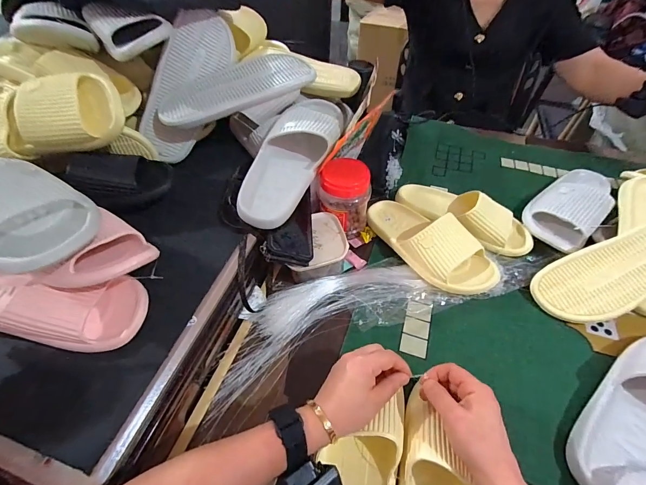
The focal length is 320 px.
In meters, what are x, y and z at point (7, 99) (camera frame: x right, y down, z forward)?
(-0.442, -0.200, 0.446)

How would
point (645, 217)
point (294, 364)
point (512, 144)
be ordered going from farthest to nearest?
point (512, 144), point (645, 217), point (294, 364)

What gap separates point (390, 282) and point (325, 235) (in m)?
0.137

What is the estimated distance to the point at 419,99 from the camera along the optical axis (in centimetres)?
101.4

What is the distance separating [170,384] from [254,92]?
46.8 centimetres

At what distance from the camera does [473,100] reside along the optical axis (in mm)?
923

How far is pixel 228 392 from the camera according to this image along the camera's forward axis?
0.447 metres

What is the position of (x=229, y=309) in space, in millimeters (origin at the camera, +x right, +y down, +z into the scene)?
(-134, 96, 459)

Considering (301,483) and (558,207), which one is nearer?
(301,483)

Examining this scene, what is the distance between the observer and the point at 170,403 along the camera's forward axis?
371 mm

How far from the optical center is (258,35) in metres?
0.723

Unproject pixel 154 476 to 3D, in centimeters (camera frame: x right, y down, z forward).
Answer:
(-14.8, 20.6, 28.1)

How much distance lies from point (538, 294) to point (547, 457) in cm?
23.4

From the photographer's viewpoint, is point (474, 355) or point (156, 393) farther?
point (474, 355)

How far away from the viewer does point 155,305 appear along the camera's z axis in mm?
409

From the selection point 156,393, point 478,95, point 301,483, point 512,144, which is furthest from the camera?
point 478,95

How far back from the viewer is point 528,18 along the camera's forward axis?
0.854 m

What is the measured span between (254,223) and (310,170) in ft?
0.433

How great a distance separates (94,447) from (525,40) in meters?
1.240

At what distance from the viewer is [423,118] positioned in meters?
0.851

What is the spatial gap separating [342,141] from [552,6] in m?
0.836

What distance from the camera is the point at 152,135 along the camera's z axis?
0.563 m

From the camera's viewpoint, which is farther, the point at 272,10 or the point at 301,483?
the point at 272,10
